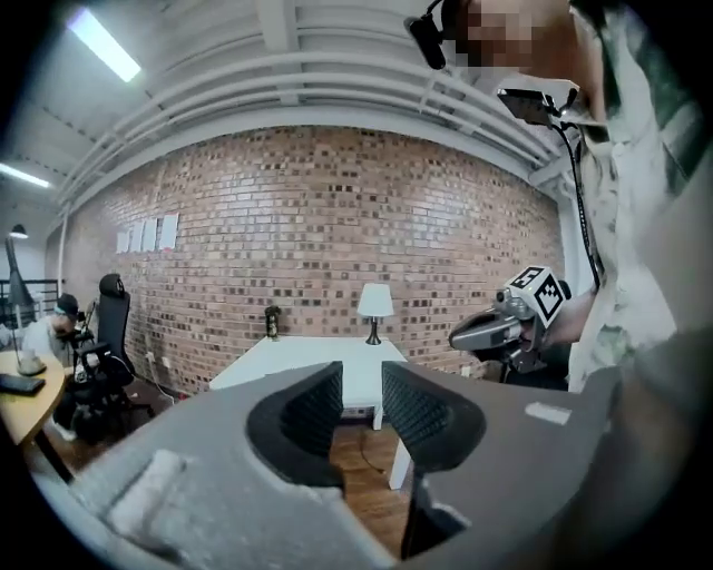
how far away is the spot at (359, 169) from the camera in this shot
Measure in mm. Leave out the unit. 1038
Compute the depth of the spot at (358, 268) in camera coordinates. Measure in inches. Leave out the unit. 41.5
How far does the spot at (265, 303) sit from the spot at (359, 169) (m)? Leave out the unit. 1.097
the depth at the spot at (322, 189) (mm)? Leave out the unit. 1017
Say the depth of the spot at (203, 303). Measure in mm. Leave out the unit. 944
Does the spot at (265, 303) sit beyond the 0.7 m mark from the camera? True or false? True
